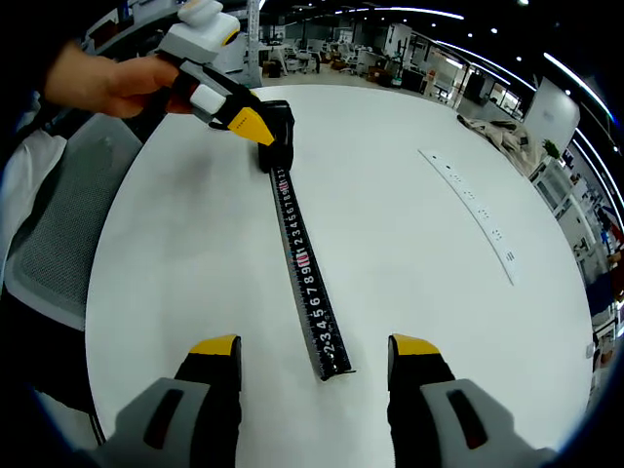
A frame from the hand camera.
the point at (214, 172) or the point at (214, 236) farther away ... the point at (214, 172)
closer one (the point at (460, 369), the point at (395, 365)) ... the point at (395, 365)
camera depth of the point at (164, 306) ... 155 mm
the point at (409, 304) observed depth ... 179 mm
